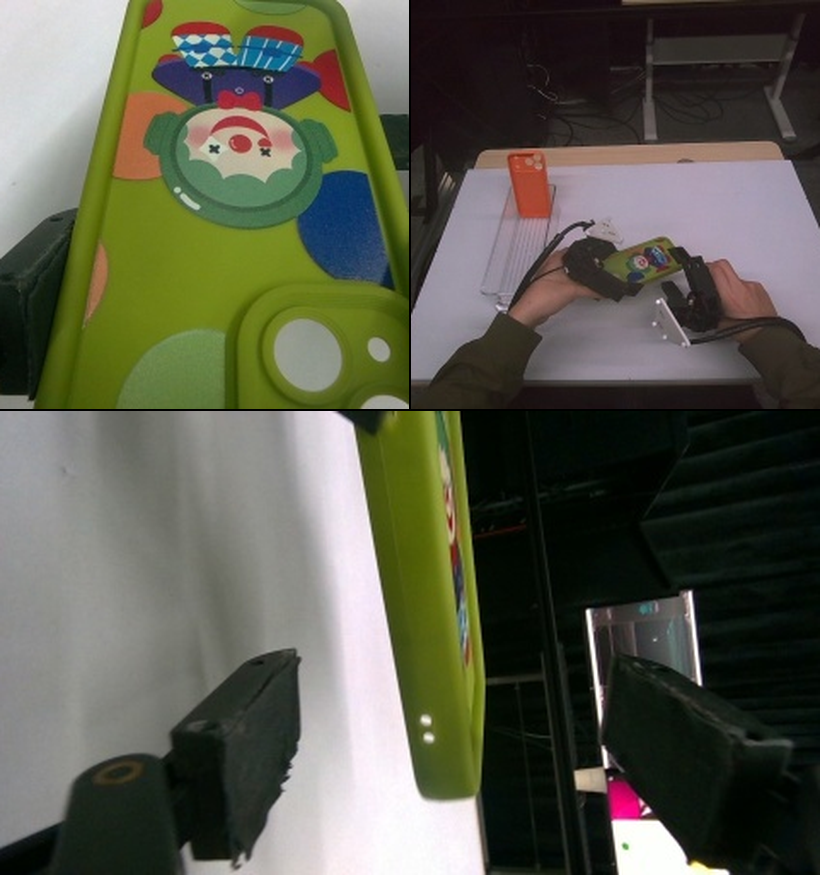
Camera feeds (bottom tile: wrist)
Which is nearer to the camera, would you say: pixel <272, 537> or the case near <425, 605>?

That's the case near <425, 605>.

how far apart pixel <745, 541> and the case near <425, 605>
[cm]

178.5 cm or so.

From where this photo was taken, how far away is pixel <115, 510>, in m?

Pixel <115, 510> sits about 0.112 m away.

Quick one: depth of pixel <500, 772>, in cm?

It's roughly 156.8 cm from the lens.

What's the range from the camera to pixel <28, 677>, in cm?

Maybe 9.0 cm.

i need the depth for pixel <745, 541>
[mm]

It's roughly 1422 mm from the lens.

